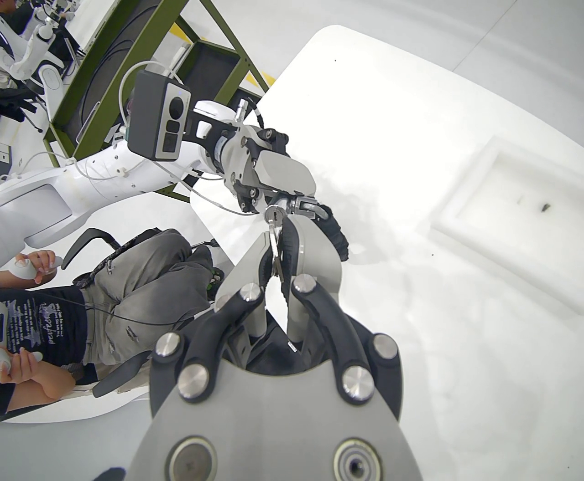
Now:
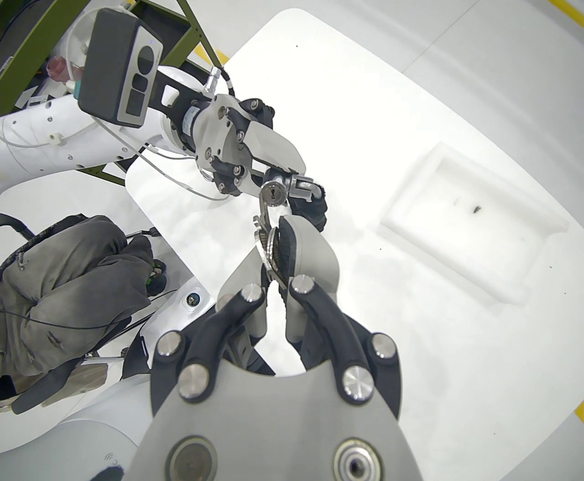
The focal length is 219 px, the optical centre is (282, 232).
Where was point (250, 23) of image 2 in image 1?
[294, 44]
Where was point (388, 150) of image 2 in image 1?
[435, 149]
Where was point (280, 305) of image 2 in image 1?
hidden
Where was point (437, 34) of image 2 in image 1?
[490, 23]
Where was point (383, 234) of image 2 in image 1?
[435, 239]
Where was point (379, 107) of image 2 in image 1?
[424, 107]
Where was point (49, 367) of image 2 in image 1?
[125, 358]
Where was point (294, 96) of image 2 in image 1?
[334, 108]
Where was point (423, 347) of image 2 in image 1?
[485, 364]
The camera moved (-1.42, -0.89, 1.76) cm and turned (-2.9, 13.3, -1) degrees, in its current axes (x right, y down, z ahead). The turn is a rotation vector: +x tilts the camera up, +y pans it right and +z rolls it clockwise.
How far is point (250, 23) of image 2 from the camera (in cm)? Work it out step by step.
Match in image 1: (294, 44)
Lens distortion: too large to triangulate
Depth ≈ 119.0 cm
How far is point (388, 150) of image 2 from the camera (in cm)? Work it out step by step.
Match in image 1: (435, 149)
Lens distortion: too large to triangulate
Depth ≈ 41.3 cm
